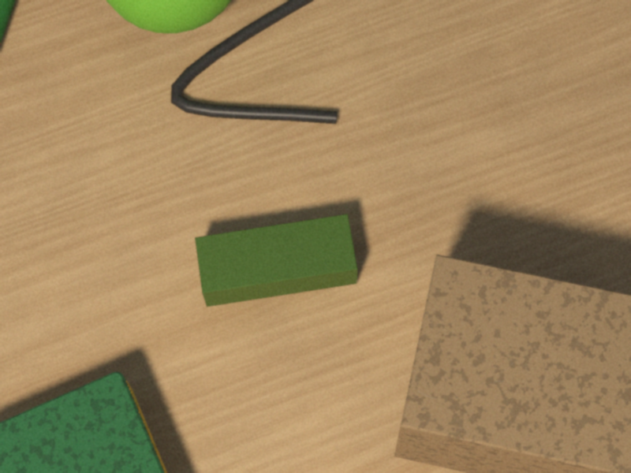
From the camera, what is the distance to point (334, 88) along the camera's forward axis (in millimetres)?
627

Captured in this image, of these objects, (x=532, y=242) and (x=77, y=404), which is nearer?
(x=77, y=404)

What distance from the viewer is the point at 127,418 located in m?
0.550

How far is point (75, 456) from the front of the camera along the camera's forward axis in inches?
21.48

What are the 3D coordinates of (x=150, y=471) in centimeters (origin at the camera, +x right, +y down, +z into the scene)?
(-6.6, 9.4, 54.3)

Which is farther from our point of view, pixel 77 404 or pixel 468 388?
pixel 77 404

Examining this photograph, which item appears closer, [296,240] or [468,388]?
[468,388]

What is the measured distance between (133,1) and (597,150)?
218 millimetres

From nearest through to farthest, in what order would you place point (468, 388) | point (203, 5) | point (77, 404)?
point (468, 388) < point (77, 404) < point (203, 5)

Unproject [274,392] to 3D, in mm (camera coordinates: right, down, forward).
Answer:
(-18, 67, 581)

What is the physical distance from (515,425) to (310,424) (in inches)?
4.05

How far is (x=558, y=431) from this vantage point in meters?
0.507

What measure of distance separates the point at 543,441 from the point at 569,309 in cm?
5.3

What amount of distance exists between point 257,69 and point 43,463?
0.206 metres

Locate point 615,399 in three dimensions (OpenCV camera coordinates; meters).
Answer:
(0.113, 0.061, 0.511)

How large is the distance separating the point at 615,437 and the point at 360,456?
115mm

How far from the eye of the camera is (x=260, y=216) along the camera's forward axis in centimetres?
60.7

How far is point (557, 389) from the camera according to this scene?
51.2cm

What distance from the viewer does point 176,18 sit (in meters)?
0.600

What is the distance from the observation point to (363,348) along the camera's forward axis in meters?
0.586

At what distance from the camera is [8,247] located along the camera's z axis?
605 mm

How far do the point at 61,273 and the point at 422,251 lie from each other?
0.160 m

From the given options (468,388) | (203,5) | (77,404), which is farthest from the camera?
(203,5)
